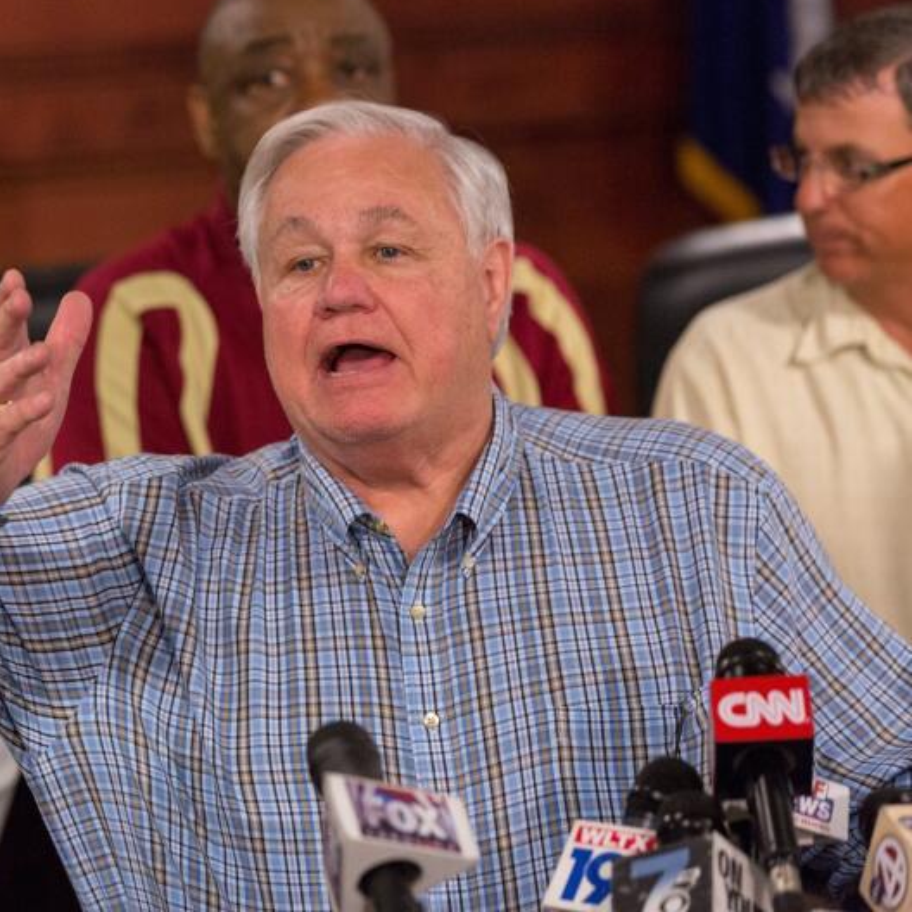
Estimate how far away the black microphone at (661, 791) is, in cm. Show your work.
Edges: (629, 792), (705, 792)
Physical size parallel to the image plane ≈ 4.6 cm
Size in the image = 705 - 629 = 76 px
Focal length ≈ 7830 px
Distance = focal length · physical size / size in the image = 7830 · 4.6 / 76 = 473.9 cm
